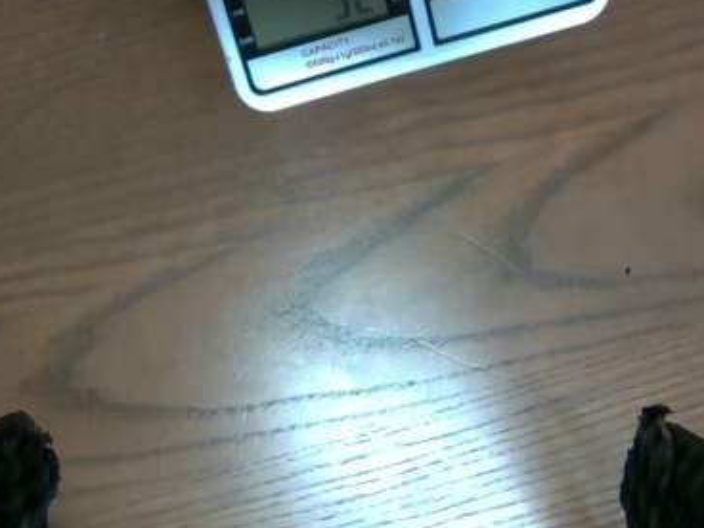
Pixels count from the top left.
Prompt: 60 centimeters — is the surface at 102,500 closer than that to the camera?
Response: Yes.

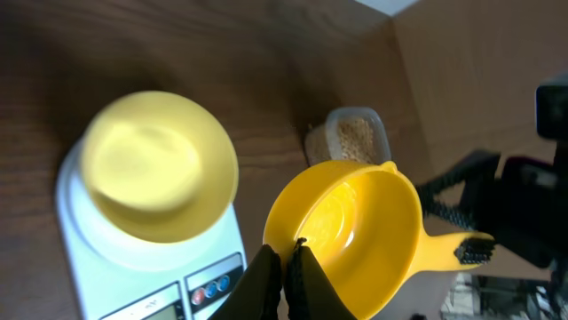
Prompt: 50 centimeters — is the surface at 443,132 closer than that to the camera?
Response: No.

